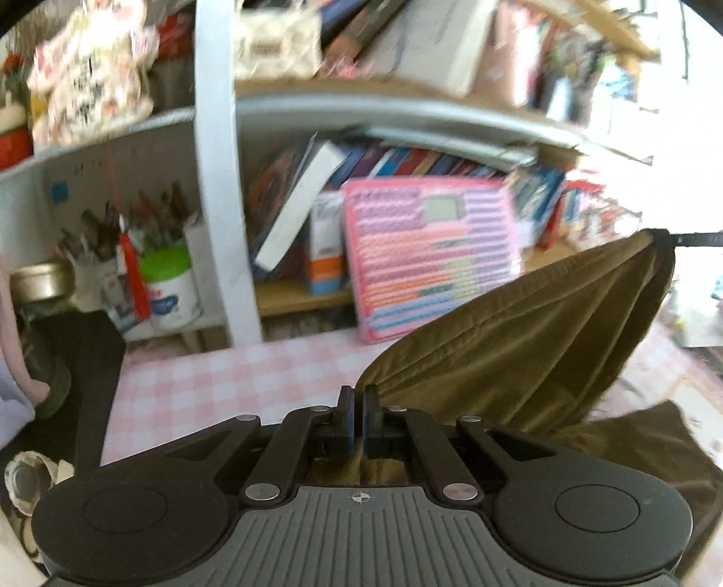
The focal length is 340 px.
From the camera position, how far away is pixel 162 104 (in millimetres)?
312

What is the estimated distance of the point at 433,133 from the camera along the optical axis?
44.2 centimetres

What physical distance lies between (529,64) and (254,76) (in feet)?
1.266

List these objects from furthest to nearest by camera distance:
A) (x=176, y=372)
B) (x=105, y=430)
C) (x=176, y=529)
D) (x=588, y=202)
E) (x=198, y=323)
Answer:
(x=588, y=202)
(x=198, y=323)
(x=176, y=372)
(x=105, y=430)
(x=176, y=529)

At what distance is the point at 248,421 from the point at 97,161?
2.257 feet

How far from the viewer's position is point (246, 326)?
0.446 metres

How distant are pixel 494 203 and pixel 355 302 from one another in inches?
12.11

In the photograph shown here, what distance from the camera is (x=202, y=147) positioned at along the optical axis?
1.008 feet

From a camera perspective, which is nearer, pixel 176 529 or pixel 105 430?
pixel 176 529

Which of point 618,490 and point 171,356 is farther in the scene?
point 171,356

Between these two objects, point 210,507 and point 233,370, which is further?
point 233,370

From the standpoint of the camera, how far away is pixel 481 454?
7.4 centimetres

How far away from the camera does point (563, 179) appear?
57.1cm

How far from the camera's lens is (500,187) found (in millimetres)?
531

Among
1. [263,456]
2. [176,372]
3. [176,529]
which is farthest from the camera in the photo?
[176,372]

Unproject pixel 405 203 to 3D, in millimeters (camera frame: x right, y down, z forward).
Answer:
(63, -156, 470)

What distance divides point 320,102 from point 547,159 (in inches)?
18.44

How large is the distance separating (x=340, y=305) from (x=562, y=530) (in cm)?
44.0

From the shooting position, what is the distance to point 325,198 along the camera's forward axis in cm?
42.0

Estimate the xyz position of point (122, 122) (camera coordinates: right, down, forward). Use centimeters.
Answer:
(-27.3, -21.5, 26.6)

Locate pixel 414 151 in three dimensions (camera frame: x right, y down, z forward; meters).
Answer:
(0.076, -0.233, 0.449)

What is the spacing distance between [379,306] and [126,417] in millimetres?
359

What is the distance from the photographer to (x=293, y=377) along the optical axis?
383 mm
